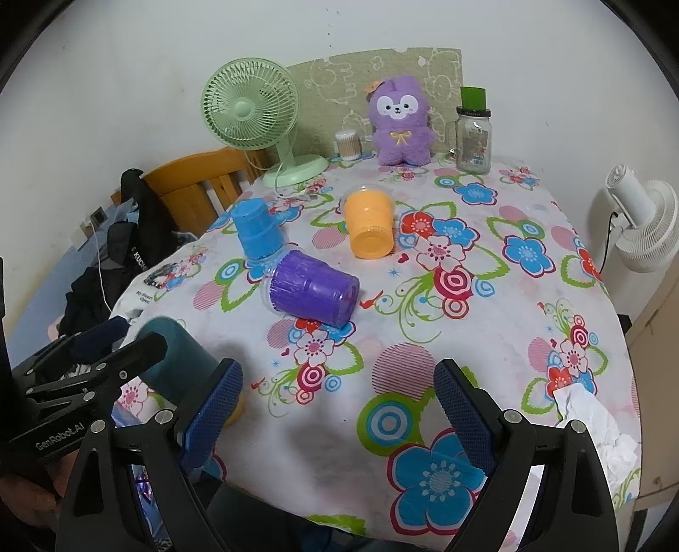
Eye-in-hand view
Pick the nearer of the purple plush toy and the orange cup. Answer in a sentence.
The orange cup is closer to the camera.
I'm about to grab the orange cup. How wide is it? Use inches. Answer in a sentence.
I'd say 2 inches.
